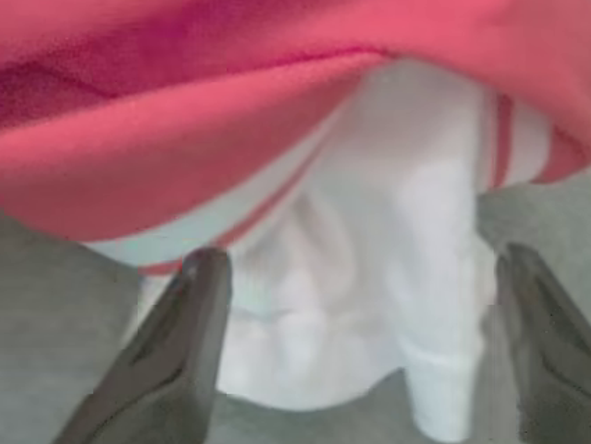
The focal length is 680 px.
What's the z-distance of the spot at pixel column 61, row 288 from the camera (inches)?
5.2 inches
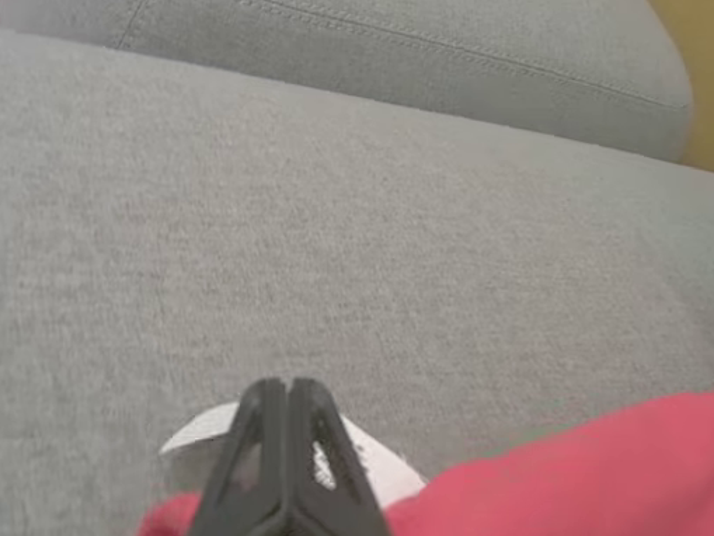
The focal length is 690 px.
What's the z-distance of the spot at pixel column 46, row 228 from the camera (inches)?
7.5 inches
